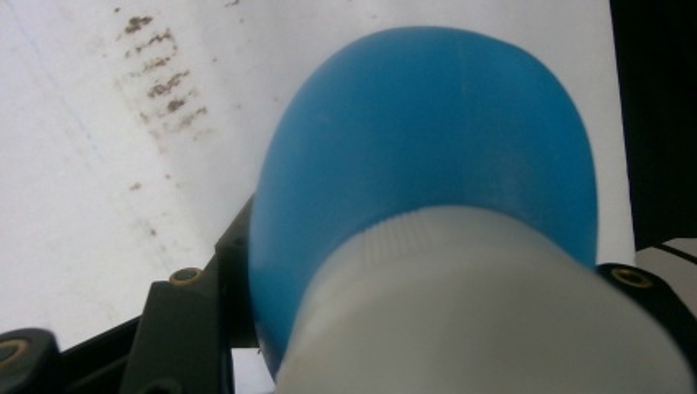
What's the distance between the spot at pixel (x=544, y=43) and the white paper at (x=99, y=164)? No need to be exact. Looks like 27 centimetres.
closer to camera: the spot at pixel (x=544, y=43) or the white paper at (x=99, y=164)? Going with the spot at pixel (x=544, y=43).
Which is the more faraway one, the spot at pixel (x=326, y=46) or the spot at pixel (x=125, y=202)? The spot at pixel (x=125, y=202) is further away.
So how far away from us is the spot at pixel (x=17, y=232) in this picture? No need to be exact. The camera is 24 centimetres from the spot at pixel (x=17, y=232).
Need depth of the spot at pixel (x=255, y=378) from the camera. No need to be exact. Roughly 27 centimetres.
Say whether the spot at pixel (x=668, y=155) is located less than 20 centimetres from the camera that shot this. No
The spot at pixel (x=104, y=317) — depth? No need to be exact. Roughly 26 centimetres.
